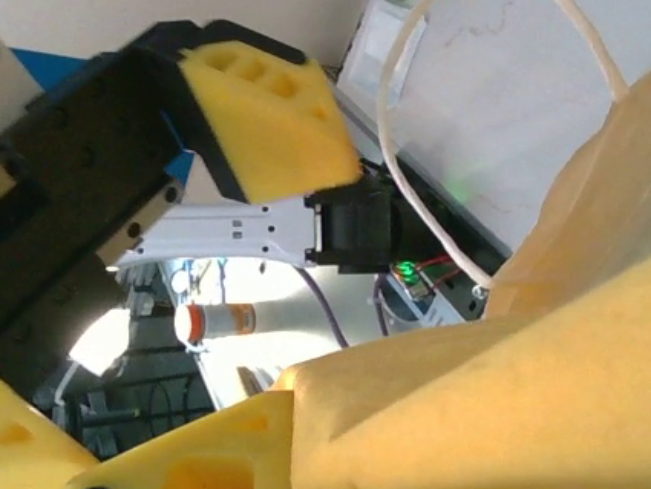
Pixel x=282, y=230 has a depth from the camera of 51.4 cm.
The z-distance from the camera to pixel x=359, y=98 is 71.1 cm.
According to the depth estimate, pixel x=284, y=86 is 17.4 cm from the camera.
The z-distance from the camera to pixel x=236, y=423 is 8.0 cm.
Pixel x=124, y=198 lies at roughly 20.0 cm from the camera.
